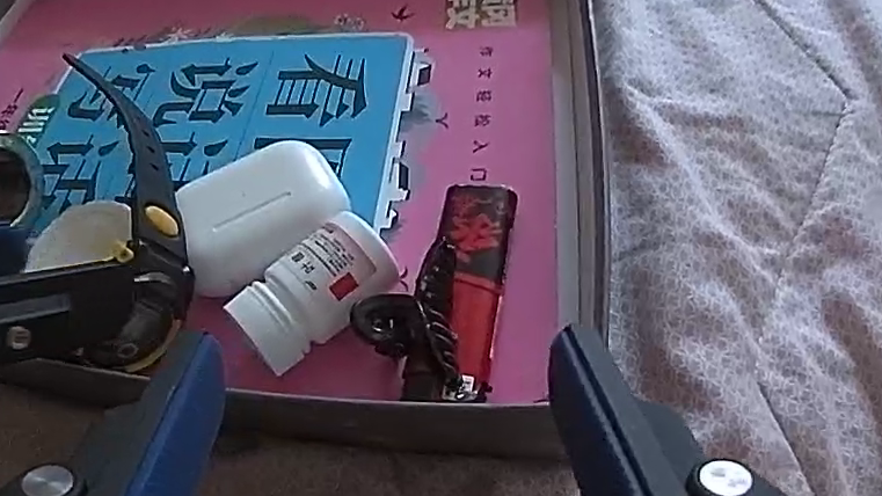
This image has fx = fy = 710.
(1) Is the small white bottle at pixel 343,264 slimmer than 2 in?
Solution: Yes
(2) To move the white cap at pixel 272,332 onto the spot where the small white bottle at pixel 343,264 is, which way and how far in camera left/right, up/down and forward/back? Answer in inches.
Solution: right: 0.7, up: 0.7, forward: 0.4
